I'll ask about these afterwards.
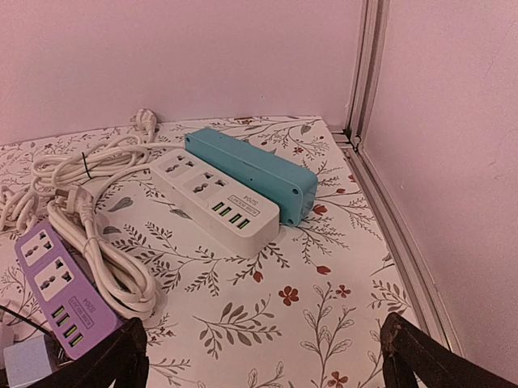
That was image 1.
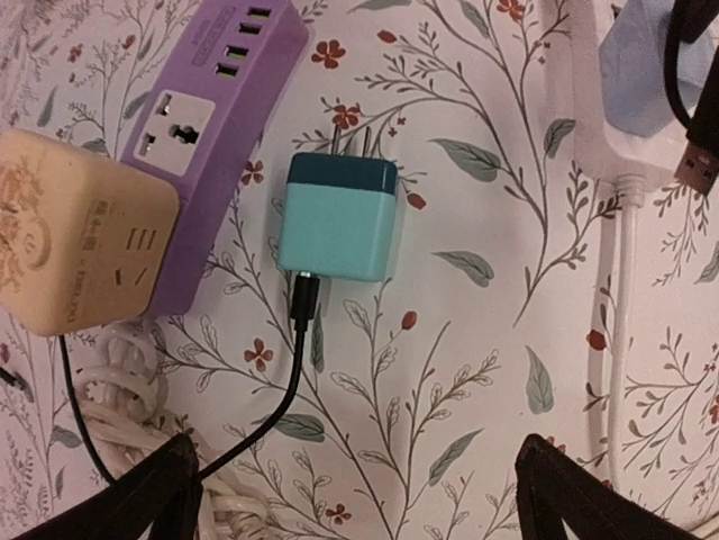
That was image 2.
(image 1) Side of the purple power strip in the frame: left.
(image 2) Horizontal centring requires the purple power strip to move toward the right.
